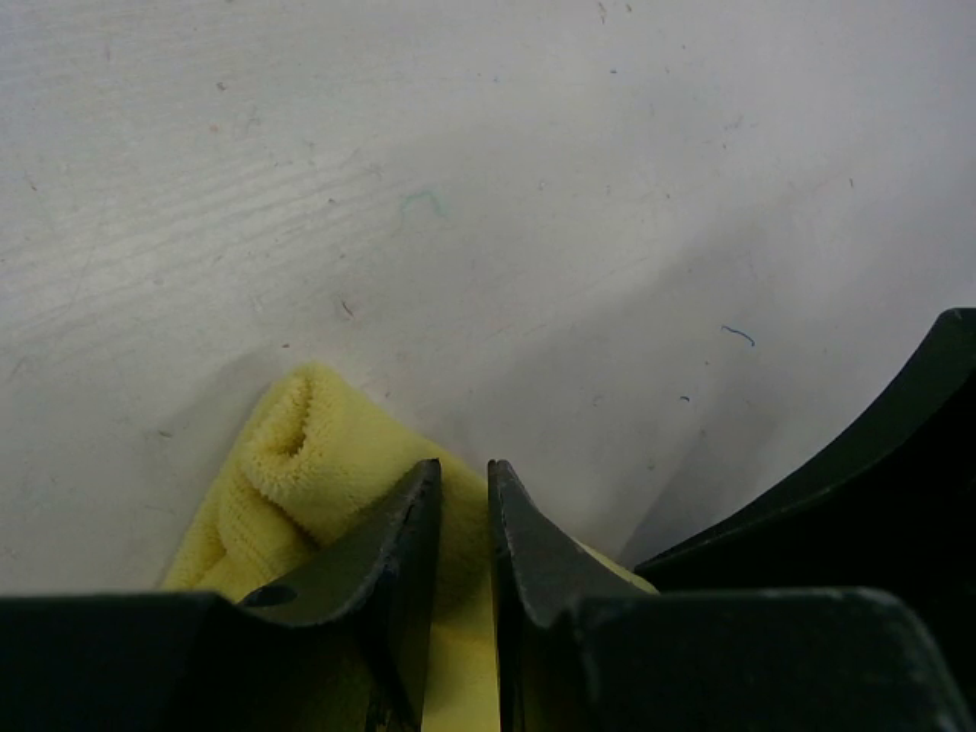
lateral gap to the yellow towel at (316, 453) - left by 29 mm
